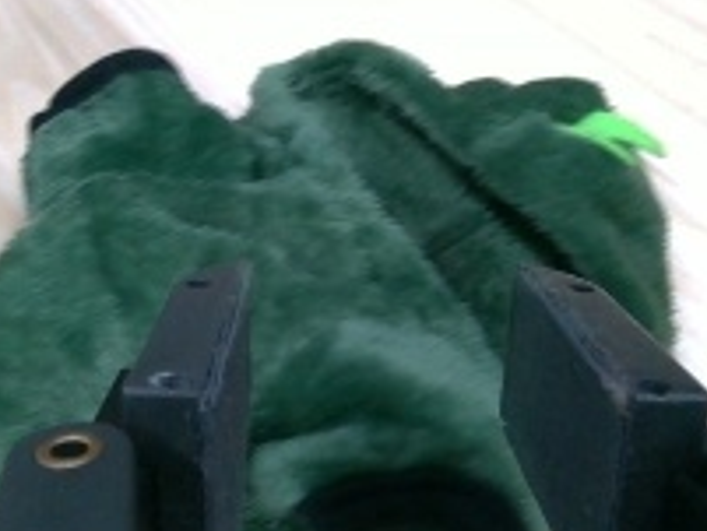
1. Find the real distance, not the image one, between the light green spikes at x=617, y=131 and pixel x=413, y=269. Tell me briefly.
The distance is about 6.9 centimeters.
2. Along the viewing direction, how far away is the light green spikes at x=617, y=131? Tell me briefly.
The camera is 19.8 centimeters from the light green spikes at x=617, y=131.
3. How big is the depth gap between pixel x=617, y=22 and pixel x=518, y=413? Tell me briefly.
Estimated 17.0 centimeters.
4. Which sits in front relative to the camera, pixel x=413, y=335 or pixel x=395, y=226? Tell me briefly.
Going with pixel x=413, y=335.
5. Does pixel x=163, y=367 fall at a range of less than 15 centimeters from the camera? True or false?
true
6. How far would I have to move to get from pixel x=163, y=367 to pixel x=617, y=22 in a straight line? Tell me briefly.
Looks like 23.9 centimeters.
